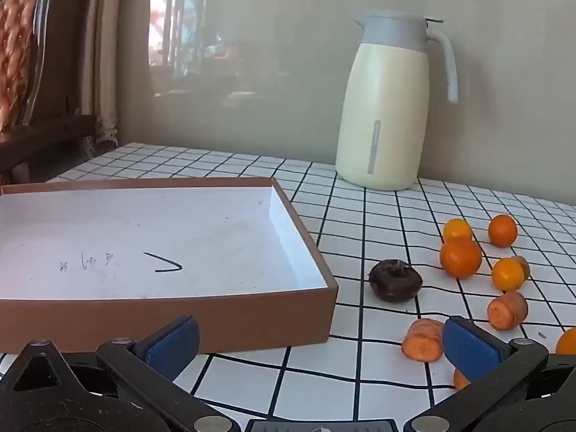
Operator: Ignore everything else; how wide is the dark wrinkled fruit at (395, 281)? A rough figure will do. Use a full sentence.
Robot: The dark wrinkled fruit at (395, 281) has a width of 4 cm.
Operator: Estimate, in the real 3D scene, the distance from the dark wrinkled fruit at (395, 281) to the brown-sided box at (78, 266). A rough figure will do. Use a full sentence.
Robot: Going straight from the dark wrinkled fruit at (395, 281) to the brown-sided box at (78, 266) covers 27 cm.
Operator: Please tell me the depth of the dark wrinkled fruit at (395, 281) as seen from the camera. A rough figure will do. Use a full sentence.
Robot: Looking through the camera, the dark wrinkled fruit at (395, 281) is about 29 cm away.
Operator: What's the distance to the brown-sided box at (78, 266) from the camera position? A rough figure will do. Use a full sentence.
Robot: The range from the camera to the brown-sided box at (78, 266) is 27 cm.
